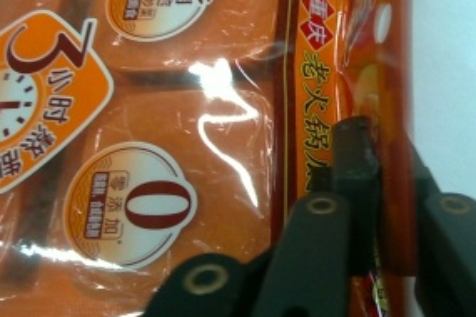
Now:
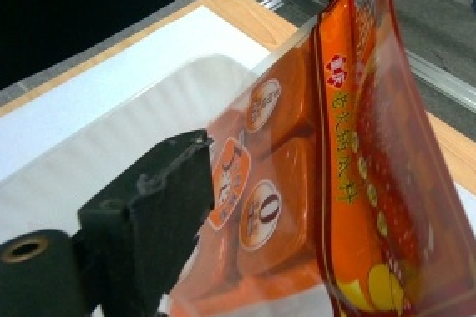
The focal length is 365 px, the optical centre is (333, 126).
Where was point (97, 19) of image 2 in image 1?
out of view
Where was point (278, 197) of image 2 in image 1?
moved
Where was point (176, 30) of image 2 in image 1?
out of view
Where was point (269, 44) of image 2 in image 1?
out of view
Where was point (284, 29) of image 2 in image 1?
out of view
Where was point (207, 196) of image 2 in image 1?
on the gripper
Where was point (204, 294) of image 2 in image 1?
out of view
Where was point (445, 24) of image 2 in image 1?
out of view
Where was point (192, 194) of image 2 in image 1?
on the gripper
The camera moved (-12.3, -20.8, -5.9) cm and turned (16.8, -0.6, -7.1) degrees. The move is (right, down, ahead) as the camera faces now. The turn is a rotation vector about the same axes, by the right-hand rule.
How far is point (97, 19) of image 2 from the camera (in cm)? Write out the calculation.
In image 1: out of view, so can't triangulate
Estimated depth ≈ 117.8 cm
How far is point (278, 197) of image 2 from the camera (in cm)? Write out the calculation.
In image 1: it moved, so can't triangulate
Estimated depth ≈ 17.5 cm
